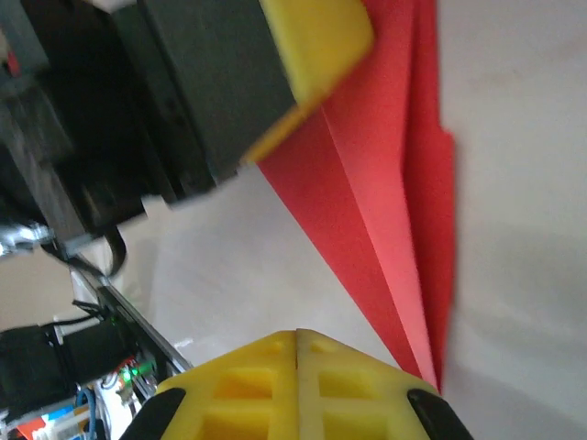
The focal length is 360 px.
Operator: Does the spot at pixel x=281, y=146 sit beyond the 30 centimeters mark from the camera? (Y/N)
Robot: N
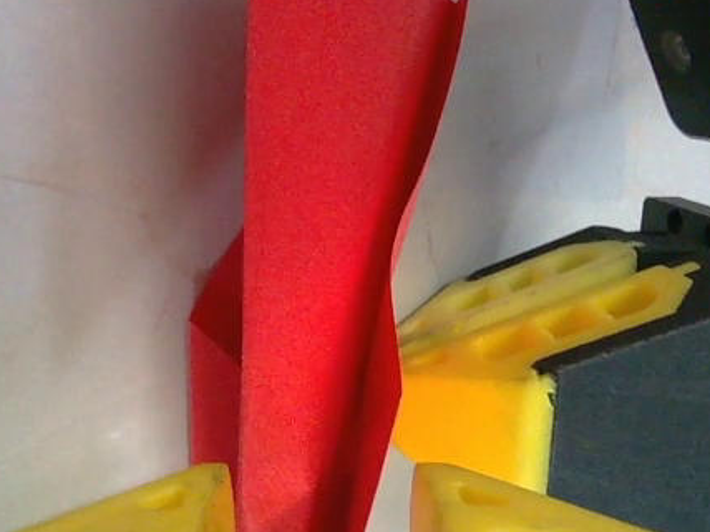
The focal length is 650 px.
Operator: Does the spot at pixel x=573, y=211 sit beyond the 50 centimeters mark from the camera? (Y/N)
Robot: N
